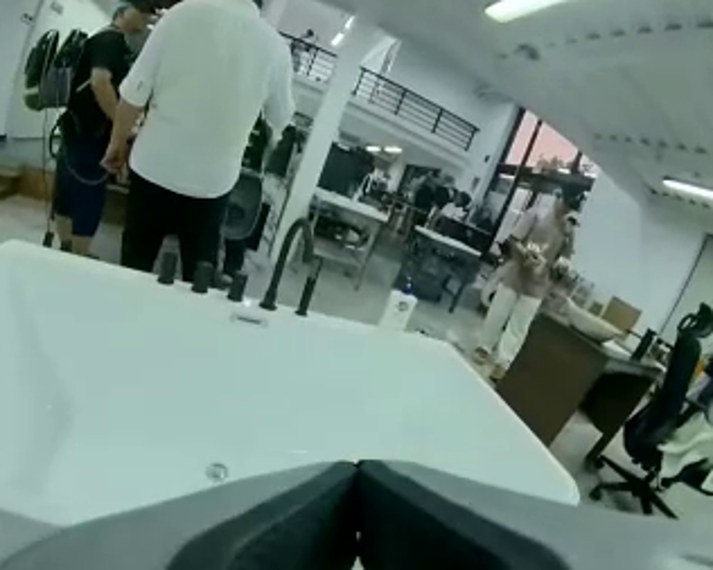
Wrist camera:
Q1. What's the depth of pixel <632, 361> in this frame? A rough figure will do. Write numbers in words.
A1. Five feet.

Q2. Depth comparison between pixel <409, 348> and pixel <118, 224>: which is farther?
A2. Pixel <118, 224>.

Q3. From the camera's point of view, is pixel <382, 359> or pixel <592, 372> farther away?
A3. Pixel <592, 372>.

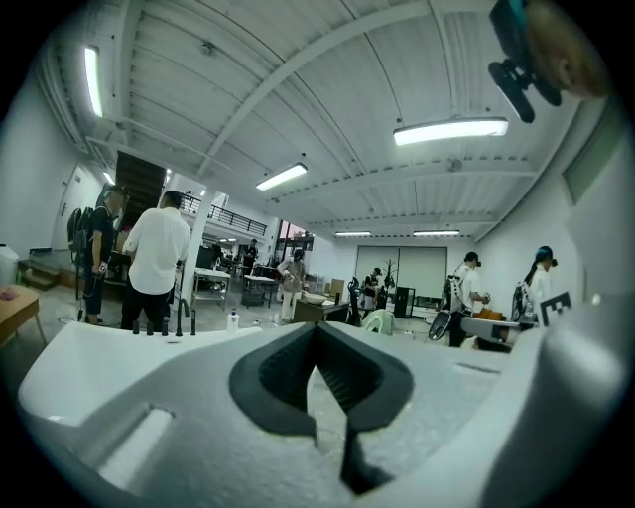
Q4. What's the depth of pixel <416, 186> in this frame? A rough figure will do. Write numbers in words.
A4. Seven feet.

Q5. Depth comparison between pixel <439, 149> and pixel <397, 191>: which is farther?
A5. Pixel <397, 191>.

Q6. From the camera's point of view, is pixel <311, 191> or pixel <198, 324> farther away?
A6. Pixel <311, 191>.

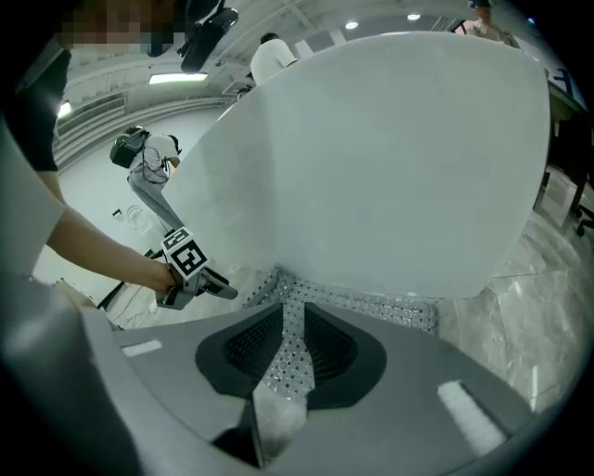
Q7. What's the depth of pixel <334, 195> in this frame? A rough figure will do. Write numbers in words.
A7. One foot.

Q8. Depth comparison between pixel <199, 257> and pixel <185, 141>: which is farther?
A8. Pixel <185, 141>.

Q9. From the camera's point of view, is pixel <275, 260> or pixel <348, 256> farther away?
A9. Pixel <275, 260>.

